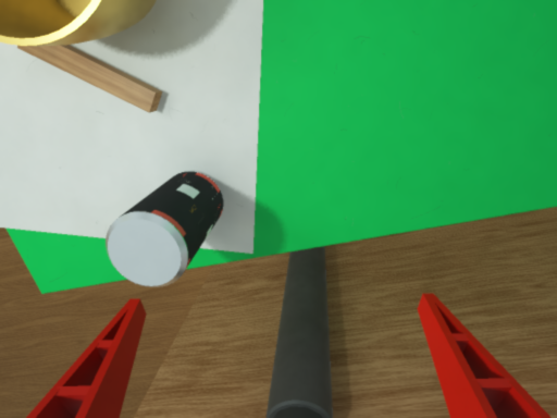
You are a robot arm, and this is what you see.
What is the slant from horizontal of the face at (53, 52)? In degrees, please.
0°
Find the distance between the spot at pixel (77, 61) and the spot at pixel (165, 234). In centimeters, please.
19.6 cm
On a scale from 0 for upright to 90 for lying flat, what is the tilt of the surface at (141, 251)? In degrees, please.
90°
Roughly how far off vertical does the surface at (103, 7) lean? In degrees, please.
1°
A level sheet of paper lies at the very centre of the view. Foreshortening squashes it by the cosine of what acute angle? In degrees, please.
22°
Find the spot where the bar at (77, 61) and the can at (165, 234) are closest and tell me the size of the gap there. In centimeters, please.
6.5 cm
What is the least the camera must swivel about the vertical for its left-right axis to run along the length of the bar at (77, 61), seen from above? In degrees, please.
26°
